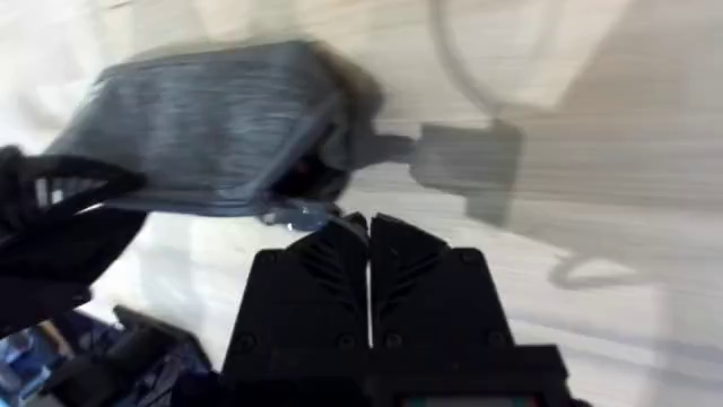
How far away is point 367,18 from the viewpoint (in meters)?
0.204

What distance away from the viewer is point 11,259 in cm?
20.6

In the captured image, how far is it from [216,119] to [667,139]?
0.206 meters

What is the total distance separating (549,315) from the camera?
24.2cm

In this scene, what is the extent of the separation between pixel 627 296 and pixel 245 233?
0.924 ft

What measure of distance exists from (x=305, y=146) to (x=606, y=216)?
14.6cm

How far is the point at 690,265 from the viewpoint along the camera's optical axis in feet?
0.615

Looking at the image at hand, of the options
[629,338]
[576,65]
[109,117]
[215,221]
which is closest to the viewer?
[576,65]

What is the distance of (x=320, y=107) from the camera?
0.199 metres

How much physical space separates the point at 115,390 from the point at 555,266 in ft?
1.823

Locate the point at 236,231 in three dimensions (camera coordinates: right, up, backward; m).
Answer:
(-0.114, -0.030, -0.364)

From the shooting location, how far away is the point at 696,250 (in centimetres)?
18.3

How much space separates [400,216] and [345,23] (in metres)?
0.117

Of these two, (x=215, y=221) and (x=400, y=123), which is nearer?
(x=400, y=123)

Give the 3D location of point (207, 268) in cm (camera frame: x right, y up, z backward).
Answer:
(-16.6, -7.4, -43.1)

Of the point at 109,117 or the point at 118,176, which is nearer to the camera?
the point at 118,176

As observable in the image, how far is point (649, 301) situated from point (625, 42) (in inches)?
5.08

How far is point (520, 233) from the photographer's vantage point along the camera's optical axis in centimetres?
22.4

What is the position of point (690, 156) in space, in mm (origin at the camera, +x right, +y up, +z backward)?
(131, 16, -166)

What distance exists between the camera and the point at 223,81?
0.218 meters

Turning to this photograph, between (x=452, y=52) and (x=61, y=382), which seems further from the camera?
(x=61, y=382)

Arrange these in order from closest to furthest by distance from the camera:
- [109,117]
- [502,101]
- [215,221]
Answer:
[502,101] < [109,117] < [215,221]

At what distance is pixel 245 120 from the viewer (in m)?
0.205
